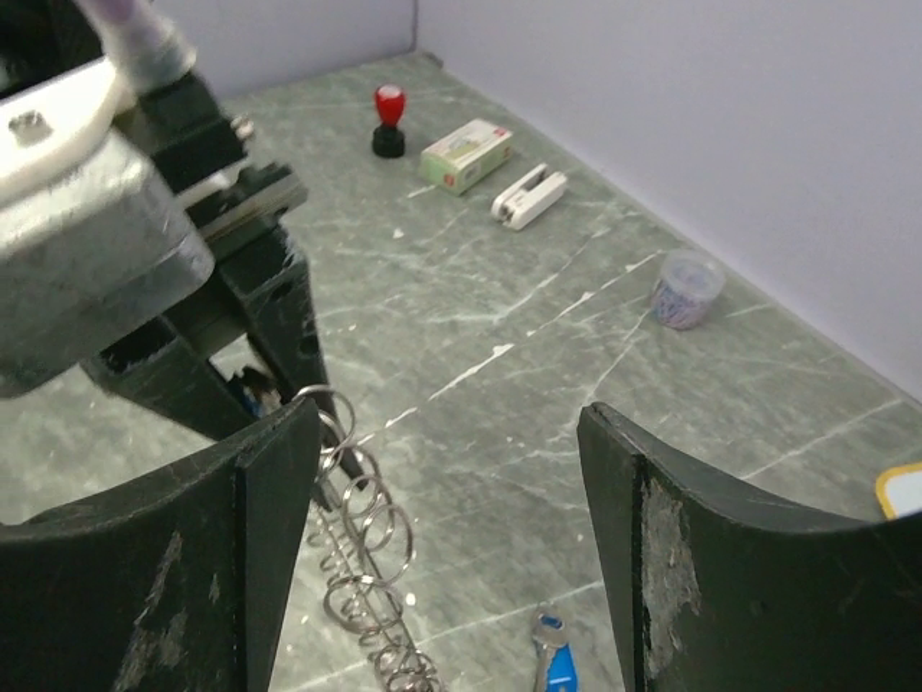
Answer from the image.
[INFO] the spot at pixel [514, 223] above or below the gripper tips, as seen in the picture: Above.
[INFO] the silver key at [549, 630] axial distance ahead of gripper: 8 millimeters.
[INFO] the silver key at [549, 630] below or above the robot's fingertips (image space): Below.
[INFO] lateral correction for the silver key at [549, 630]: Right by 55 millimeters.
